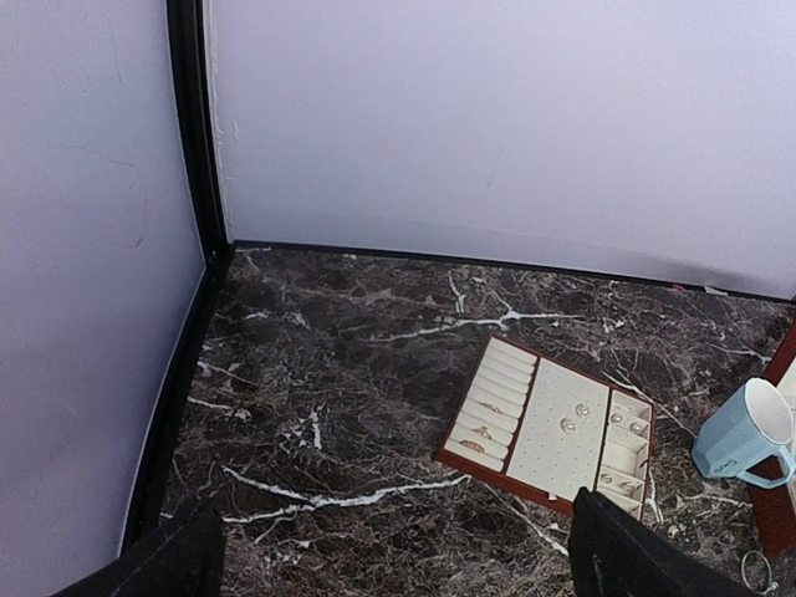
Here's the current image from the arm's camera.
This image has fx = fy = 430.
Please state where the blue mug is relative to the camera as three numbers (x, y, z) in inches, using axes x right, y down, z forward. 13.9, 4.9, 11.7
